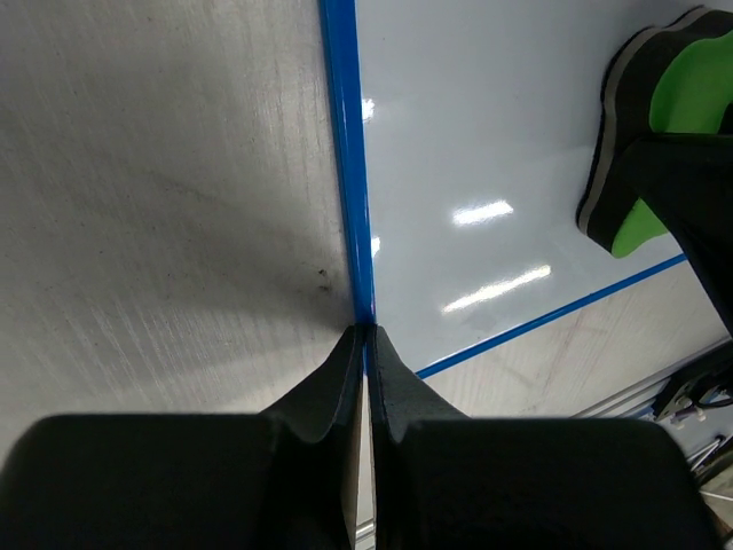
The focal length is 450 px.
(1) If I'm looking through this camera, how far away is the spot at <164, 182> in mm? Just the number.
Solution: 98
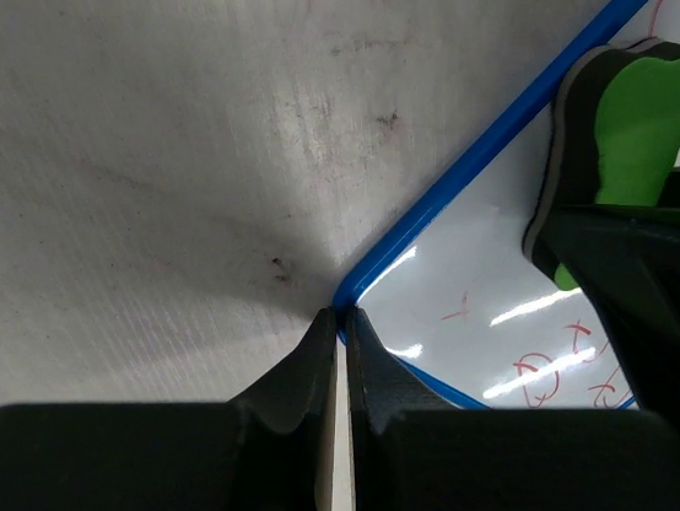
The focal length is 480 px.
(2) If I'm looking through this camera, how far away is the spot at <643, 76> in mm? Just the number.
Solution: 119
